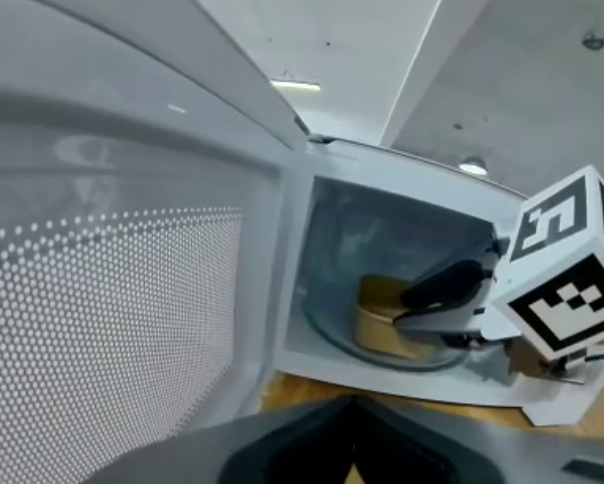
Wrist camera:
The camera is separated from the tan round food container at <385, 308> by 319 millimetres.
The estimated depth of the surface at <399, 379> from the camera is 209 millimetres.
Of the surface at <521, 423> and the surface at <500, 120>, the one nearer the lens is the surface at <521, 423>.
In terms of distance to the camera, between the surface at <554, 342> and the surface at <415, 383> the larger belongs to the surface at <415, 383>.
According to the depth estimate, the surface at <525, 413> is 168 millimetres from the camera.
